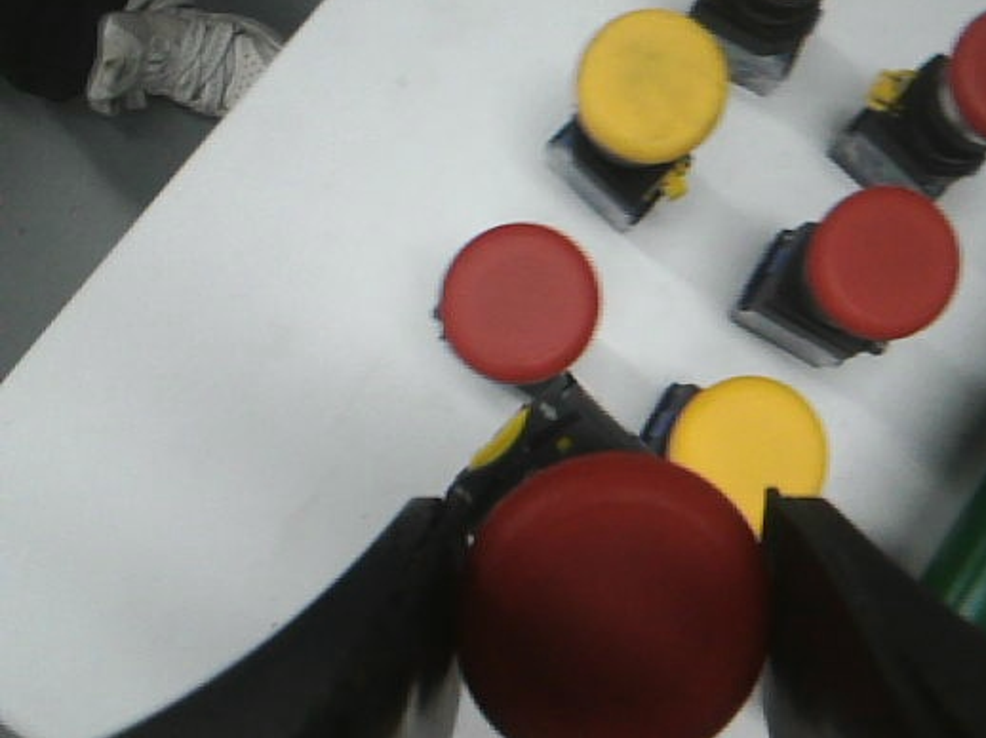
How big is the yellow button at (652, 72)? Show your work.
True size ≈ 3.8 cm
Edge pixels: (652, 10), (652, 162)
Size in the image = 162 − 10 = 152 px
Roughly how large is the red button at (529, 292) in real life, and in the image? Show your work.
True size ≈ 3.7 cm
Edge pixels: (463, 359), (575, 247)
Size in the image = √((575 − 463)² + (359 − 247)²) = 158 px
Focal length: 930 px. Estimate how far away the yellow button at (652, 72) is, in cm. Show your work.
Depth = focal length × true size / size in the image = 930 × 3.8 / 152 = 23.2 cm
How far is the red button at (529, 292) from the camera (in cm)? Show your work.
Depth = focal length × true size / size in the image = 930 × 3.7 / 158 = 21.8 cm
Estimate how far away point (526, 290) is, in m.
0.218
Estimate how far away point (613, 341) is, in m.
0.296
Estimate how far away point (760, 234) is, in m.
0.304
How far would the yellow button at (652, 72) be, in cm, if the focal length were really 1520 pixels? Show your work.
Depth = focal length × true size / size in the image = 1520 × 3.8 / 152 = 38.0 cm
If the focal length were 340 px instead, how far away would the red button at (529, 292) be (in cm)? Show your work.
Depth = focal length × true size / size in the image = 340 × 3.7 / 158 = 8.0 cm
